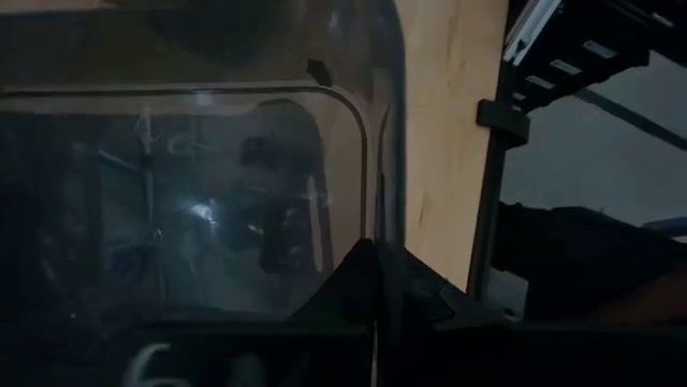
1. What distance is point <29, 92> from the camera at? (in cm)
23.1 cm
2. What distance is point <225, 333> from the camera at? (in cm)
3.4 cm
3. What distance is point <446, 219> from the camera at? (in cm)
31.6 cm
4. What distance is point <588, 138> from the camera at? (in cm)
156.5 cm
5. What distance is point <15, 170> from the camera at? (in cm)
22.3 cm
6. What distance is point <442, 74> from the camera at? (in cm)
34.2 cm
